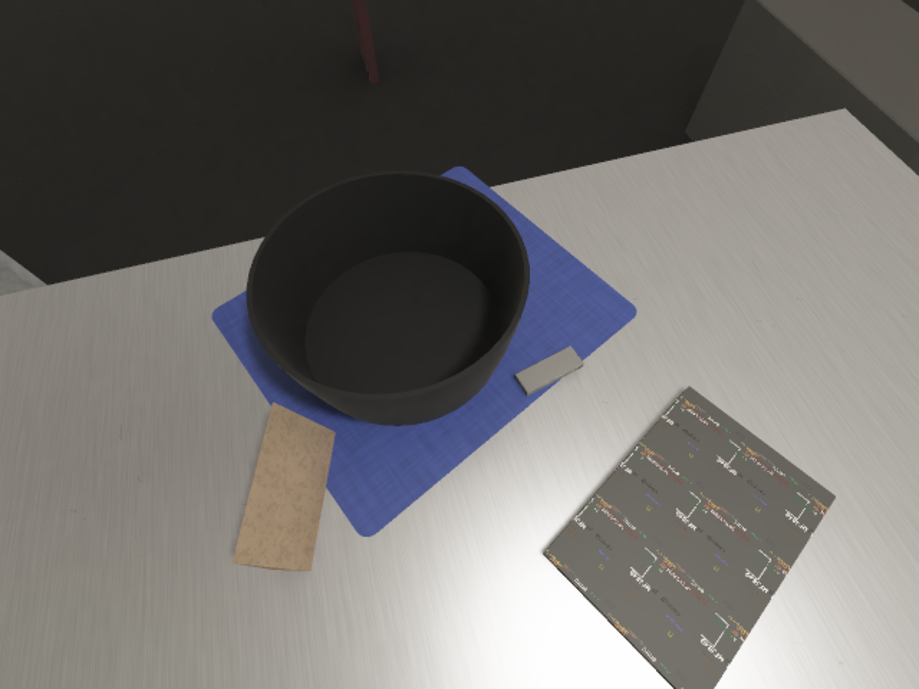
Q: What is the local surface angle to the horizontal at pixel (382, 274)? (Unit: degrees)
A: 0°
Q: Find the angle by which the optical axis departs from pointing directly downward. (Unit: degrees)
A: 29°
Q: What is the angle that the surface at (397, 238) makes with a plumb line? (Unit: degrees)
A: 10°
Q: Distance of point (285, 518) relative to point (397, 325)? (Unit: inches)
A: 8.2 inches
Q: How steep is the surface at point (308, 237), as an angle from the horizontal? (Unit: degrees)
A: 82°
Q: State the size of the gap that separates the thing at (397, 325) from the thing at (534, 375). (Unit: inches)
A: 0.7 inches
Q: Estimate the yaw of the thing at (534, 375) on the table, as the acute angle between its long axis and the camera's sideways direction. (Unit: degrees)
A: 28°
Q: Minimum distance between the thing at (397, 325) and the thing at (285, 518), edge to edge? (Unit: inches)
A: 0.7 inches
